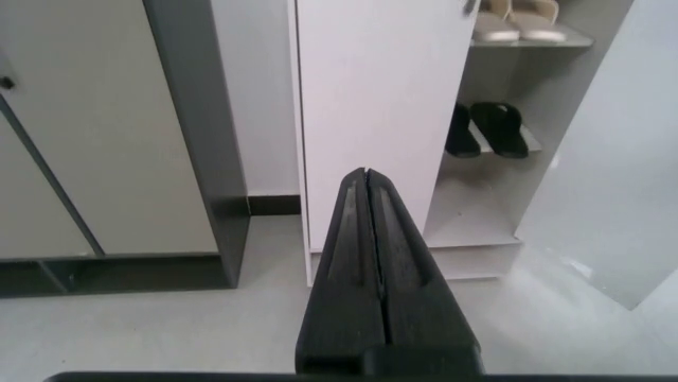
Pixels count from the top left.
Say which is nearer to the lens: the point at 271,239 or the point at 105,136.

Of the point at 271,239 and the point at 105,136, the lower depth value goes to the point at 105,136.

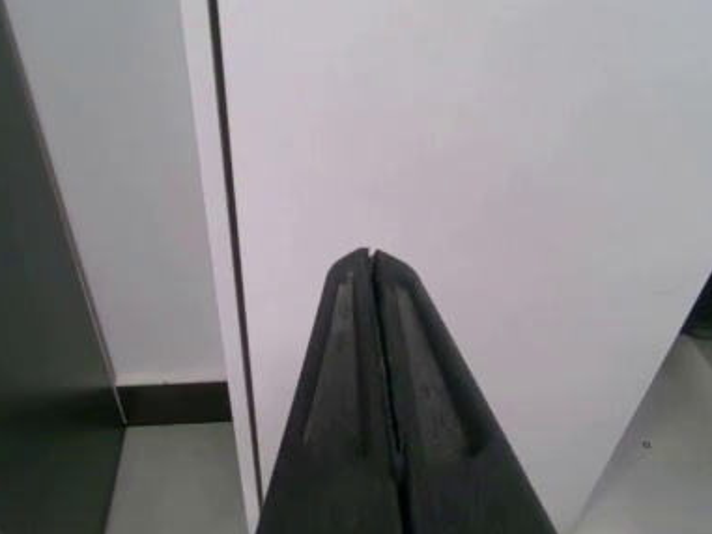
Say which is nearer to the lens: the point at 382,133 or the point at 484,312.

Of the point at 382,133 and the point at 484,312, the lower depth value goes to the point at 382,133.

